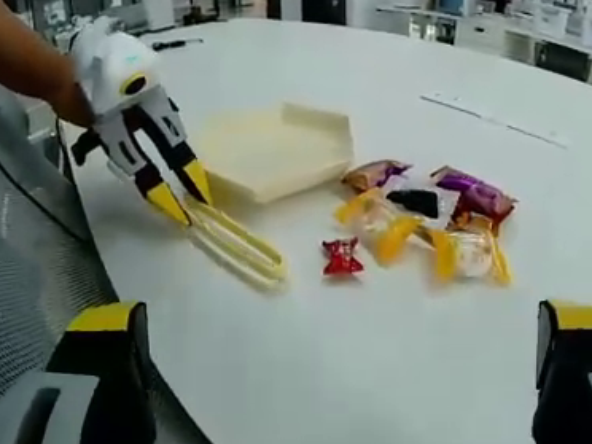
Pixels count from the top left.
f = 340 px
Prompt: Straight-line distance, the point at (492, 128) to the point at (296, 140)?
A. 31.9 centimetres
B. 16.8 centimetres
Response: A

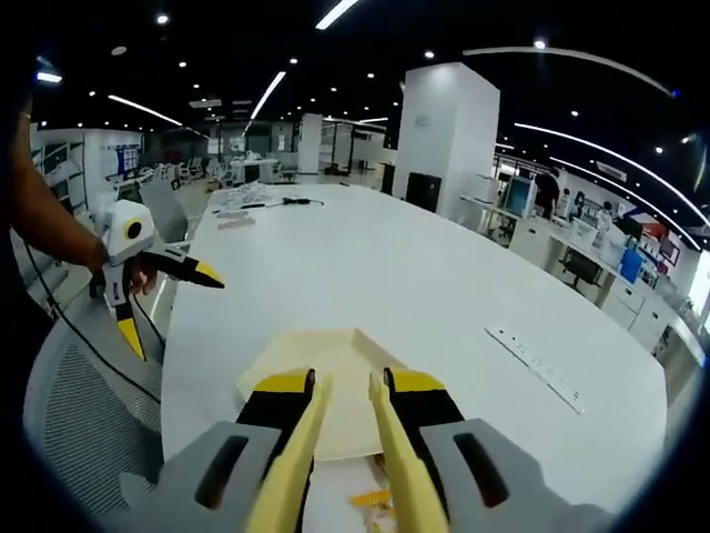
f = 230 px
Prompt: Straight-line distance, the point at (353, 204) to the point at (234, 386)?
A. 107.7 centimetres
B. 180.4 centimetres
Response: A

